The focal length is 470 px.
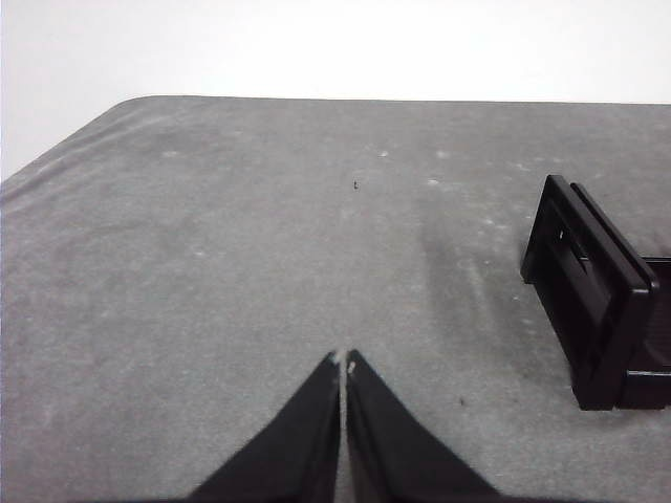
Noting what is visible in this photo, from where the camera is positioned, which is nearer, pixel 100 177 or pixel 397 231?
pixel 397 231

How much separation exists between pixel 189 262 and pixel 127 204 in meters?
0.12

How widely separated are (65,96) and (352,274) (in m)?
0.60

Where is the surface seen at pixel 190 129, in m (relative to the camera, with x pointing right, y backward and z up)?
(-0.193, -0.603, 0.155)

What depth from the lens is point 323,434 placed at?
0.286 ft

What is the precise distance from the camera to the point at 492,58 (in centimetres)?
64.7

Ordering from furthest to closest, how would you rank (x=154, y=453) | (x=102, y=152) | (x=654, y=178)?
1. (x=102, y=152)
2. (x=654, y=178)
3. (x=154, y=453)

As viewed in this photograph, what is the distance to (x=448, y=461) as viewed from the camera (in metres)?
0.07

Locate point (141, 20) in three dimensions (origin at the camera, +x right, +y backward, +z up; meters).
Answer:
(-0.273, -0.647, 0.314)

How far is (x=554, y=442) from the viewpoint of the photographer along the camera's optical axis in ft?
0.77

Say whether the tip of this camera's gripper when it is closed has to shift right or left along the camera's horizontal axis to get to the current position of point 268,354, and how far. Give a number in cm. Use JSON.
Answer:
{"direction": "left", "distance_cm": 4.5}

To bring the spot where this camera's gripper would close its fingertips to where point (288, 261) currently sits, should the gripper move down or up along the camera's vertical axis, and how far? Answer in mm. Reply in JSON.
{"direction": "up", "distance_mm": 22}

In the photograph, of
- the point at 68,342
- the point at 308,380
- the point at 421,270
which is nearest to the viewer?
the point at 308,380

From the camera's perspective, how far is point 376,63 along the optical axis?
0.66 m

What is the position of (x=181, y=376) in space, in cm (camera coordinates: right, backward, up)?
(-9.1, -26.9, -7.0)

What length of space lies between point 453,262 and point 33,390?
280mm

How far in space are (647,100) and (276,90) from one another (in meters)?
0.52

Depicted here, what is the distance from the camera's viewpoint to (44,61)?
2.232 feet

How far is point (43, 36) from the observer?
662 mm

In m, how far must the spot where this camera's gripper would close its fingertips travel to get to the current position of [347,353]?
0.16

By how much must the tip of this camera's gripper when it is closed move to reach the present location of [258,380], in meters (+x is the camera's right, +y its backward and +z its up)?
(-0.049, -0.144, -0.043)

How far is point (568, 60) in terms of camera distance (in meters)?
0.64

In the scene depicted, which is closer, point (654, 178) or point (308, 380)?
point (308, 380)

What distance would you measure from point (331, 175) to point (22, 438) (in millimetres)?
337

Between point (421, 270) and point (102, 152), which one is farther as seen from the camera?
point (102, 152)

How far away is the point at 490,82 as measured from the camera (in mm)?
664

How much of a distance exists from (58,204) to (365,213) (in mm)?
281
